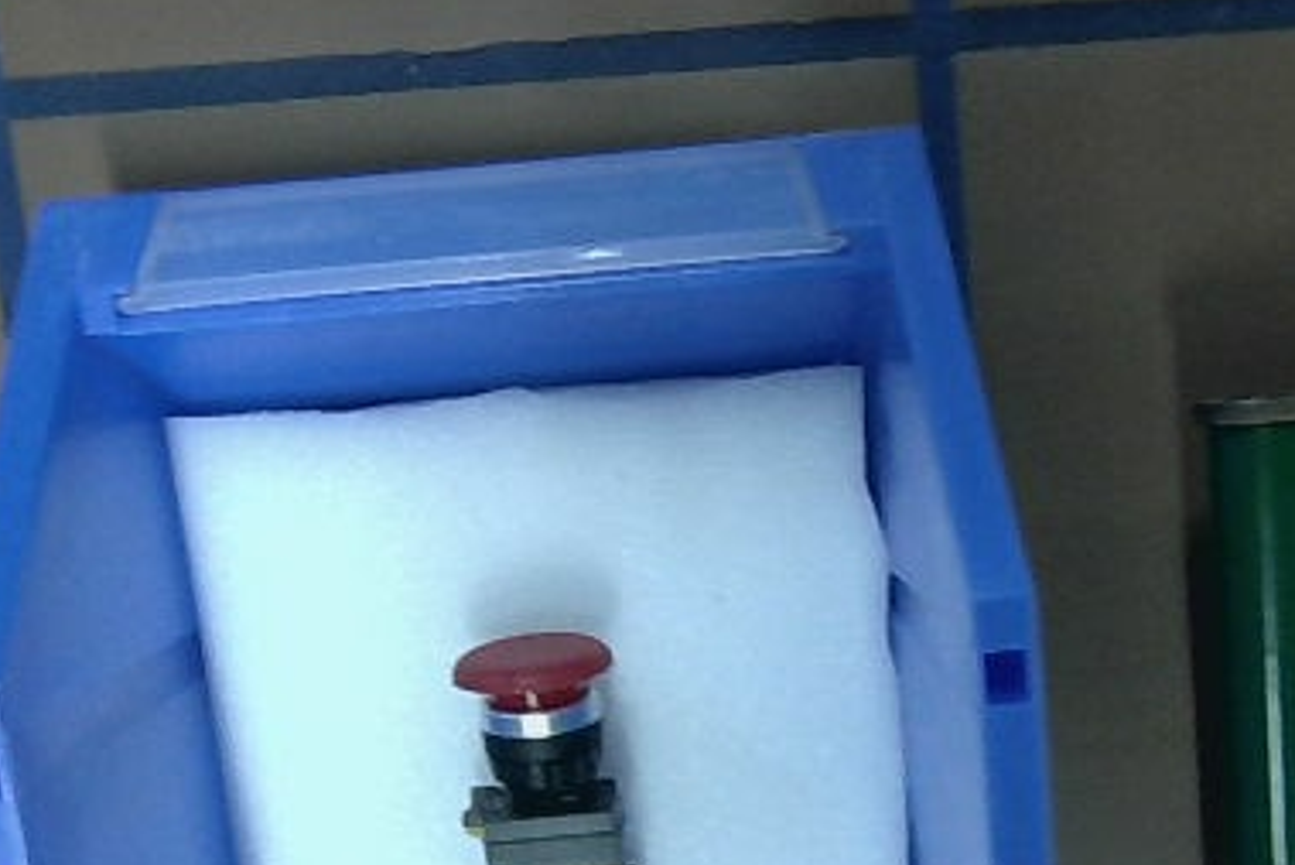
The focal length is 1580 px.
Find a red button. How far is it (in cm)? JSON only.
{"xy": [538, 668], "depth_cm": 36.4}
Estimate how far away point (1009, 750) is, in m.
0.294
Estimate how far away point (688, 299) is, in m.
0.354
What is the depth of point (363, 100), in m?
0.401
